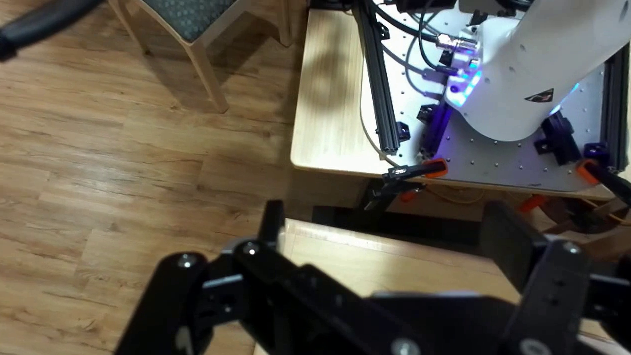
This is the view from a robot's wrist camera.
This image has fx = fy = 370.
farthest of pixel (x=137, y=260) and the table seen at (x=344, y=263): pixel (x=137, y=260)
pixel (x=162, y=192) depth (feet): 5
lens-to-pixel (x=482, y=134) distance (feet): 2
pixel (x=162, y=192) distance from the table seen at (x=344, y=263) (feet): 4
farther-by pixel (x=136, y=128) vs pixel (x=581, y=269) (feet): 5
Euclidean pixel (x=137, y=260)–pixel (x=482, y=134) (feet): 4
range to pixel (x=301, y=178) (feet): 5
